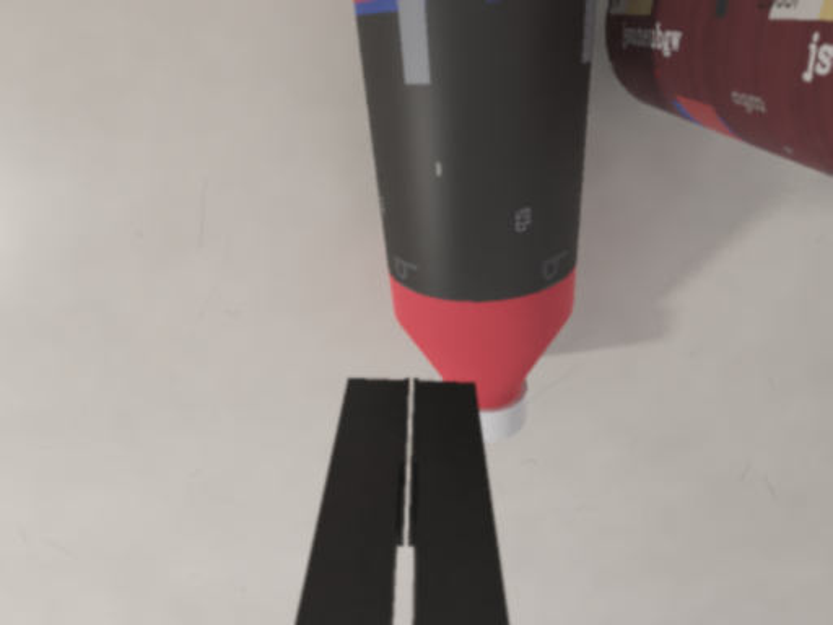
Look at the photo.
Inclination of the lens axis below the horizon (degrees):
60
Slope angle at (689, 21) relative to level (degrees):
90
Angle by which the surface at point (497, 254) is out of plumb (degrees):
89
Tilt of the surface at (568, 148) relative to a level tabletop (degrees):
43
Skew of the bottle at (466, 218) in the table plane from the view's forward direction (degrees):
2
